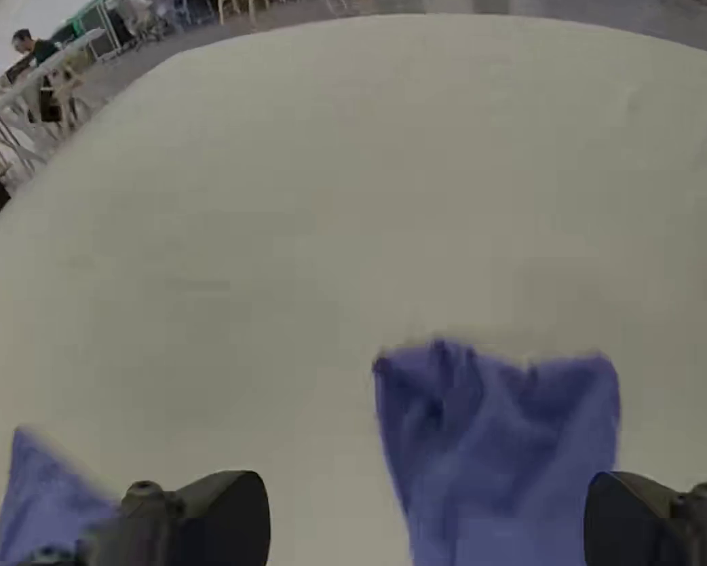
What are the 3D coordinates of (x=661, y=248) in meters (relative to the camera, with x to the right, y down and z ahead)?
(0.255, -0.033, 0.251)

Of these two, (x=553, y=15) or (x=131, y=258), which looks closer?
(x=131, y=258)

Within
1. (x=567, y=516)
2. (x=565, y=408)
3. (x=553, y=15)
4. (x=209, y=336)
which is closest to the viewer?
(x=567, y=516)

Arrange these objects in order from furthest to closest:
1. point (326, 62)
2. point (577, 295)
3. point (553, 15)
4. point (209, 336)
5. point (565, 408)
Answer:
point (553, 15), point (326, 62), point (209, 336), point (577, 295), point (565, 408)

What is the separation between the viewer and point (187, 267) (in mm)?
374

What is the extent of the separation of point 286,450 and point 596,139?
17.15 inches

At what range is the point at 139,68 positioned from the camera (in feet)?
13.28

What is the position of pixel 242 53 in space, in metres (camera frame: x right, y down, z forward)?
(-0.318, -0.607, 0.903)

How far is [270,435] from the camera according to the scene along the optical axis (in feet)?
0.80

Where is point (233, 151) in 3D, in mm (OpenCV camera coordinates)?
(-171, -182, 508)

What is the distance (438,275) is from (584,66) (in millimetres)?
504

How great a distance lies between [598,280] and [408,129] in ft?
0.94

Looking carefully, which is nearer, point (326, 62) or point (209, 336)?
point (209, 336)

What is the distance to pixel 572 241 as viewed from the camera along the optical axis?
279 millimetres

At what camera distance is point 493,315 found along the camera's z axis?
0.840 ft

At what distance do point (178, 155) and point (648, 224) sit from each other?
2.046 ft

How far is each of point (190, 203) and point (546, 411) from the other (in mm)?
439

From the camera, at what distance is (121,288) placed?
38.6cm

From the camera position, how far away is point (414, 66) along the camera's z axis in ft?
1.87

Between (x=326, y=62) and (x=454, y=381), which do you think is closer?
(x=454, y=381)

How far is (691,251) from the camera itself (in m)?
0.24

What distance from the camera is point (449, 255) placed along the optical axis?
11.80 inches

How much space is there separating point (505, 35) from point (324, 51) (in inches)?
14.61
